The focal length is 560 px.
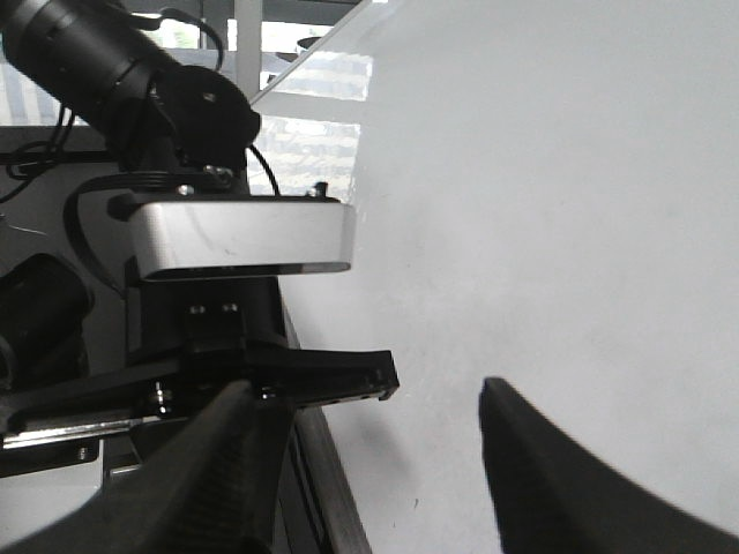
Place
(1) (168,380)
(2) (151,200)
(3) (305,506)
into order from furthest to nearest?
(3) (305,506) → (1) (168,380) → (2) (151,200)

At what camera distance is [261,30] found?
2.619 ft

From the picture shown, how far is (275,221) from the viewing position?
186mm

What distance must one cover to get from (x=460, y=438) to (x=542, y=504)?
248 mm

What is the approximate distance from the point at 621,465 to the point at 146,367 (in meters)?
0.213

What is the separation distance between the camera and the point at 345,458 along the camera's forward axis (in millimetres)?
354

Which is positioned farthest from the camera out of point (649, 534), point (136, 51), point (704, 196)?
point (704, 196)

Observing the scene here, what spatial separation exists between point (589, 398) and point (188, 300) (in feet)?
0.665

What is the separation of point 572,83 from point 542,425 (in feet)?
1.326

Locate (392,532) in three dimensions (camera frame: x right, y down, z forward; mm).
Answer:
(10, 145, 307)

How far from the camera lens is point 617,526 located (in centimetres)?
6.6

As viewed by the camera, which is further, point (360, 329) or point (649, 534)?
point (360, 329)

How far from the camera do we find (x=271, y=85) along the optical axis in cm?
84.6

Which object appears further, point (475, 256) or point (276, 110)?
point (276, 110)

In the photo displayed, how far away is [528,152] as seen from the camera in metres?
0.429

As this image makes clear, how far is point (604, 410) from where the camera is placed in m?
0.283

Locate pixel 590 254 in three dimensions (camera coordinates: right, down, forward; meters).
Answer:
(0.131, -0.006, 0.343)

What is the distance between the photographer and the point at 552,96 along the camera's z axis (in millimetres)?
446

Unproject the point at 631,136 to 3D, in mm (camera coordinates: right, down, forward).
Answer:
(170, -85, 376)

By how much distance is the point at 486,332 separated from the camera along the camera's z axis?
0.354 m

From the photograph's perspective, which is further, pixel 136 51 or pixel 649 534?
pixel 136 51

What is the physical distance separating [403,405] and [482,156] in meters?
0.217

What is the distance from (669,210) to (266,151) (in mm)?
526
